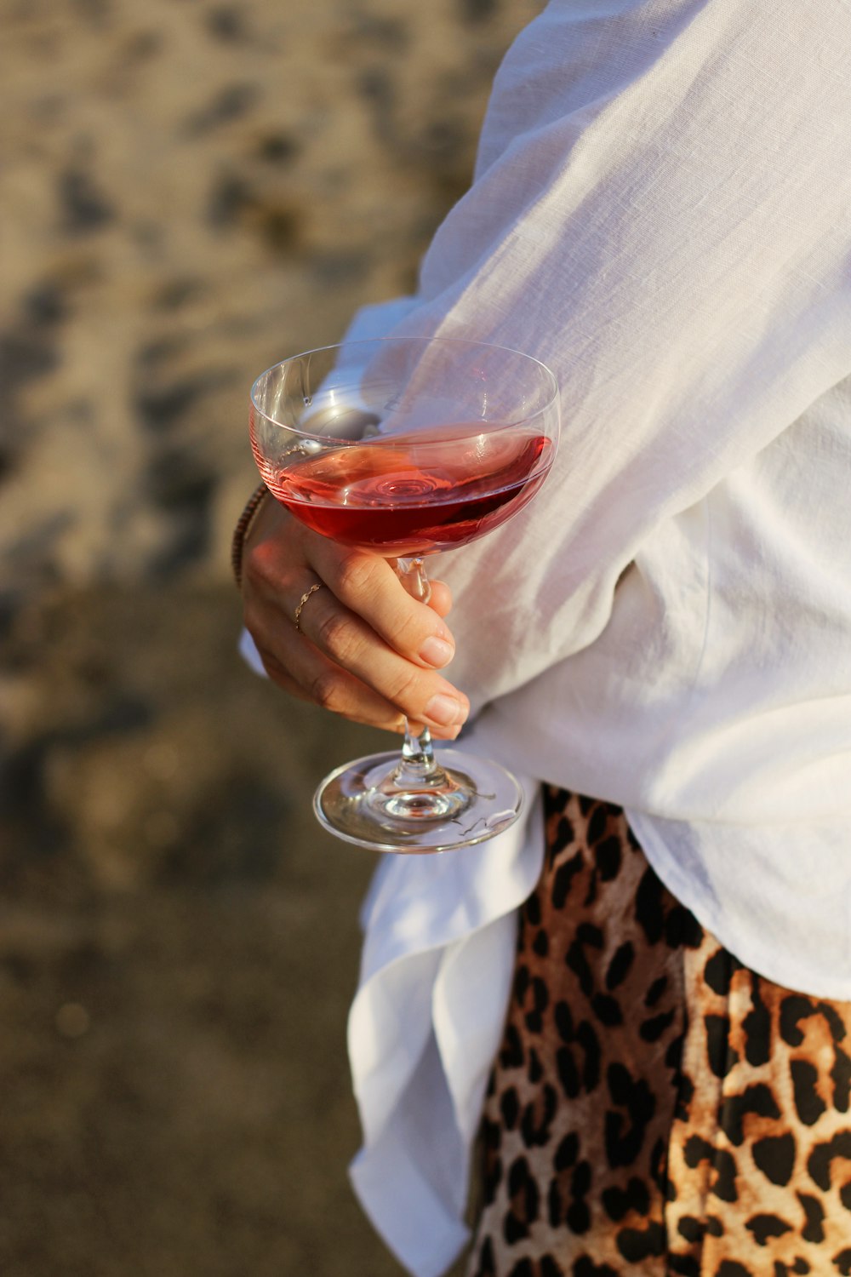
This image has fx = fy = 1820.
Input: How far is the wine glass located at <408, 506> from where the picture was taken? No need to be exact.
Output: Around 51 cm
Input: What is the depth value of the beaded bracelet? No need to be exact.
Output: Around 63 cm
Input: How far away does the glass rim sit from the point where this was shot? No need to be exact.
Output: Around 55 cm
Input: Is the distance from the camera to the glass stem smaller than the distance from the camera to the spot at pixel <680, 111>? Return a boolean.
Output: False
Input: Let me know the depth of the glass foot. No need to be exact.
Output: Around 60 cm
